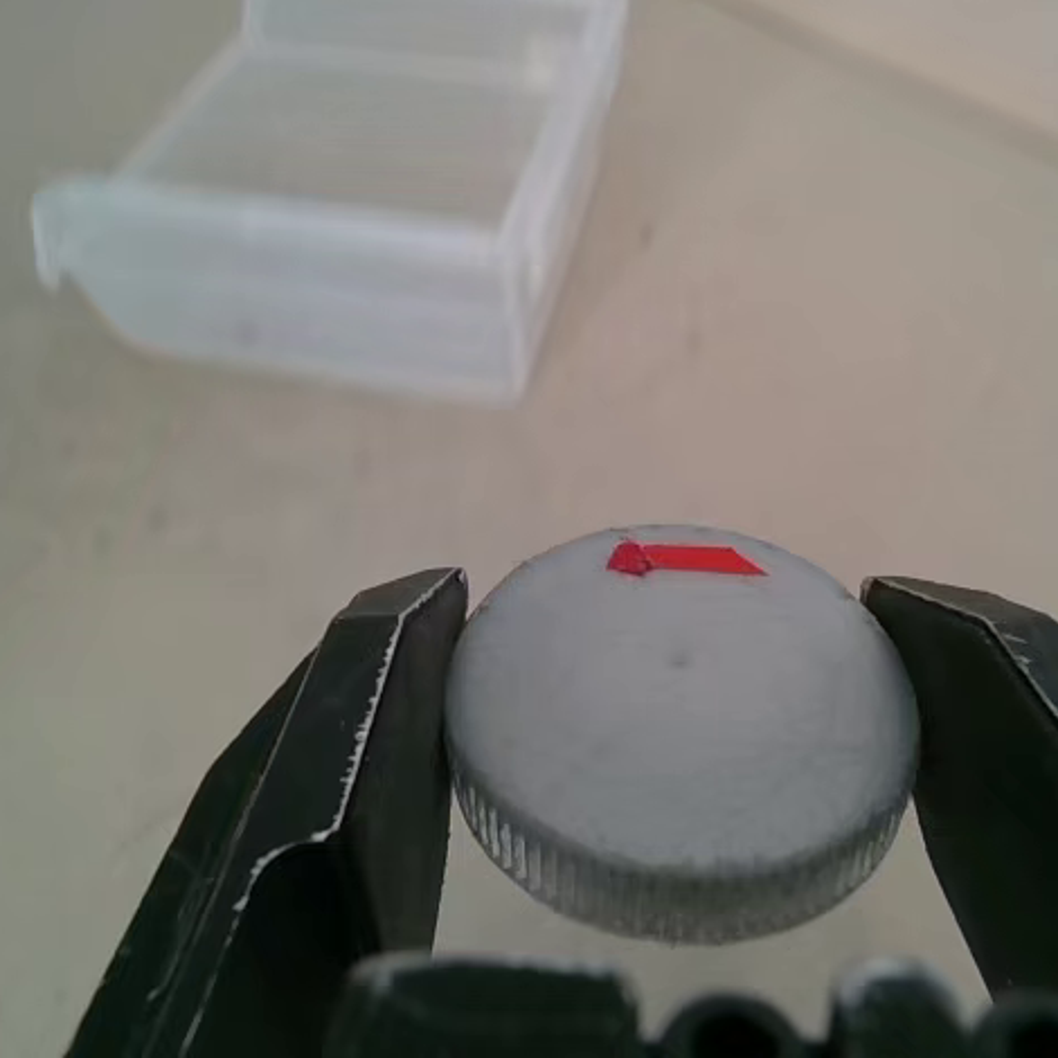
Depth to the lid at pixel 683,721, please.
about 7.9 cm

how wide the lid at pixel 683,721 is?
about 4.3 cm

